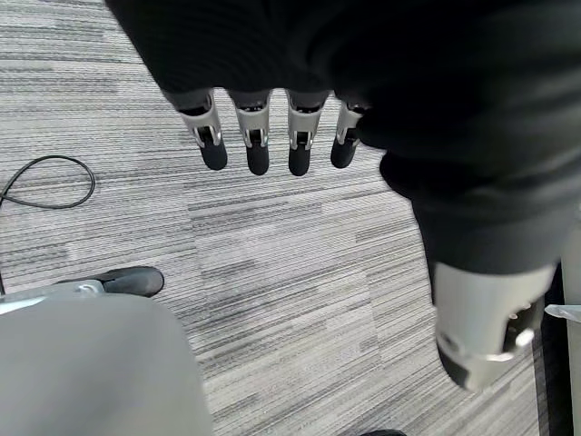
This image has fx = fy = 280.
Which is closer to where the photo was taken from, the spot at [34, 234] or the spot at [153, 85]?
Going with the spot at [34, 234].
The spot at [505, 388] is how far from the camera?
About 1.124 metres from the camera.
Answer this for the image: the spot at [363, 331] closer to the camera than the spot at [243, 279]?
No
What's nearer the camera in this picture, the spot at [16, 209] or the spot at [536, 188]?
That would be the spot at [536, 188].
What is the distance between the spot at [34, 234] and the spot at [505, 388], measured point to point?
approx 1.563 metres
